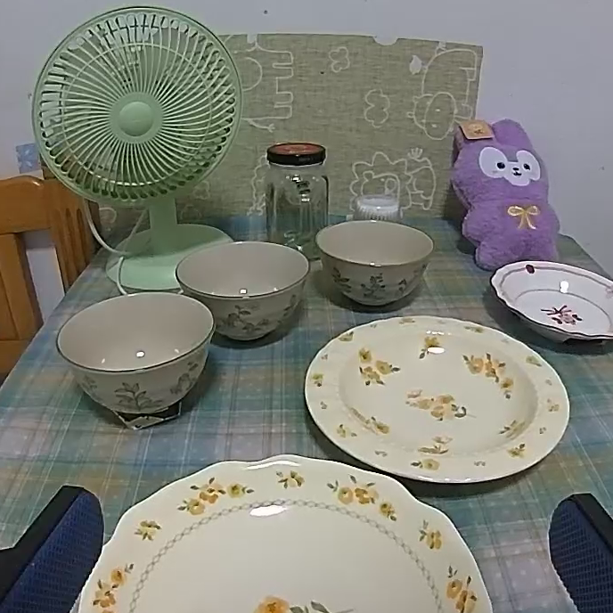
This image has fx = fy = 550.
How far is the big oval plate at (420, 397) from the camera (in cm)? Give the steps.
Actual size ≈ 20.3 cm
Opposite edges: (305, 377), (567, 421)
Size in pixels = √((567 - 305)² + (421 - 377)²) = 266 px
Depth = focal length · actual size / size in pixels = 550 · 20.3 / 266 = 42.0 cm
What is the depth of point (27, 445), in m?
0.388
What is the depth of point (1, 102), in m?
0.666
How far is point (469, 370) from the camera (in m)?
0.467
